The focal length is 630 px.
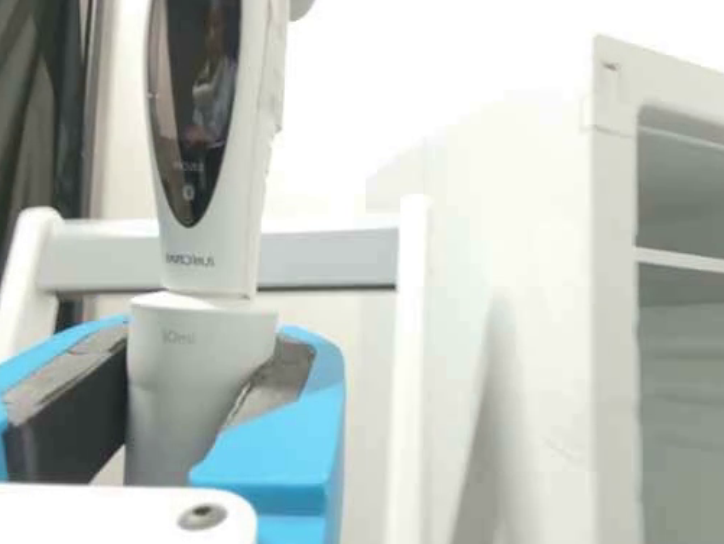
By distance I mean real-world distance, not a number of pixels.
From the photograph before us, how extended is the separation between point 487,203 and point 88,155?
1.14 m

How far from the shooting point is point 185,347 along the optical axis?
0.11 meters

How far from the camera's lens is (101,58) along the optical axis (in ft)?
4.58

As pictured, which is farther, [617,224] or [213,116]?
[617,224]

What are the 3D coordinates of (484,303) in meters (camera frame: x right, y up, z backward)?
(0.087, -0.022, -0.441)

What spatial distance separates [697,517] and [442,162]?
16.39 inches

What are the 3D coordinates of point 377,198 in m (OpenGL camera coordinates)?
(0.017, 0.076, -0.657)

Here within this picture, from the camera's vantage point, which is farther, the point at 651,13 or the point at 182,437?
the point at 651,13

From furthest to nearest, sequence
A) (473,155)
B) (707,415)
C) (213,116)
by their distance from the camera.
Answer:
(707,415), (473,155), (213,116)

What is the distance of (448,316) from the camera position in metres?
0.49

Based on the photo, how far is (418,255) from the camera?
39.6 centimetres

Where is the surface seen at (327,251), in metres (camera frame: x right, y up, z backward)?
(-0.023, 0.014, -0.415)

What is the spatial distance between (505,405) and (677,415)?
31.0 cm

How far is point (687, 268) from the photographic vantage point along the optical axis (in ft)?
1.33

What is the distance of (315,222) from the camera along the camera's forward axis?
1.387 ft

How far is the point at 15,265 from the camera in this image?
1.510 ft

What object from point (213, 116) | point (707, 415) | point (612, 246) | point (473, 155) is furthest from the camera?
point (707, 415)

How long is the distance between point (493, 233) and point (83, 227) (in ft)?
0.95

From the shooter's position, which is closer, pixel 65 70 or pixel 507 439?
pixel 507 439

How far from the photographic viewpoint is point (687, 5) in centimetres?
65.0

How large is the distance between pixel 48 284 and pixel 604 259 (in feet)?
1.21

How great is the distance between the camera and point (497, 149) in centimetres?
43.8

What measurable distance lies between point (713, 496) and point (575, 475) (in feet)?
1.07
